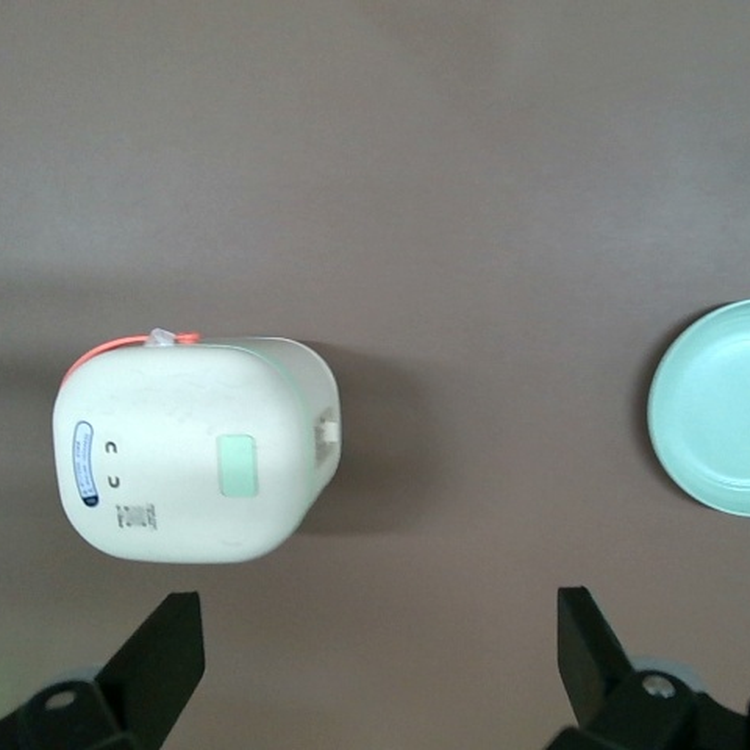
Give me the side offset to the pale green button, measured from the fingertips. Give it in centimeters.
Answer: Around 12.1 centimetres to the left.
Tell me whether the jaws would still fall short of the pale green button once pushed 15 centimetres along their axis. True or false?
Answer: True
